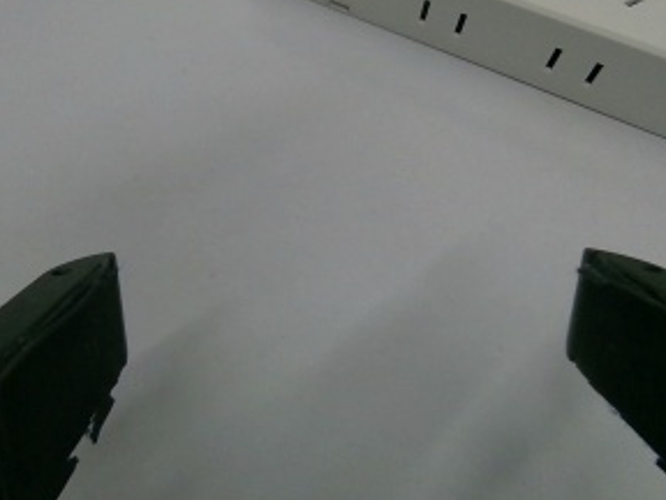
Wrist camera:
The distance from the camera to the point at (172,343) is 11.6 cm.
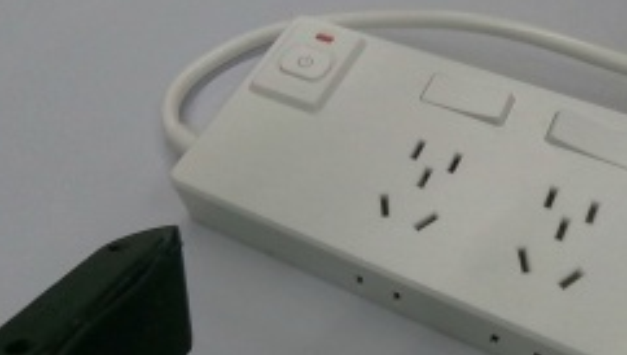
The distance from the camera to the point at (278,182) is 18.1 cm.
